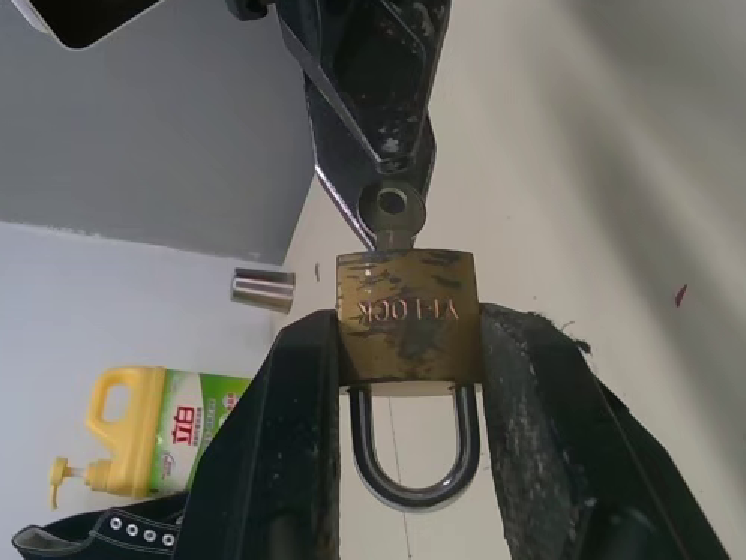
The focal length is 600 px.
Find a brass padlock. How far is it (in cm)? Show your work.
Position in the image: (407, 305)
Edge pixels: (338, 317), (479, 316)
Size in the image = sqrt((479 - 338)**2 + (317 - 316)**2) = 141 px
Actual size ~ 2.2 cm
Depth = focal length * actual size / size in the image = 600 * 2.2 / 141 = 9.4 cm
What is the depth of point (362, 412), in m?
0.10
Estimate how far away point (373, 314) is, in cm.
9.5
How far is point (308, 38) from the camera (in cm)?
9.3
